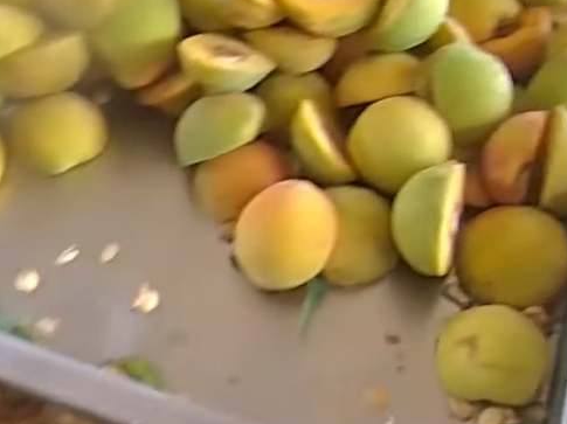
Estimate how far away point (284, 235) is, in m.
0.430
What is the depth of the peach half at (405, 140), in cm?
48.1
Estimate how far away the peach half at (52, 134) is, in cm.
51.6
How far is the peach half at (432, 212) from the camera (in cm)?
44.5
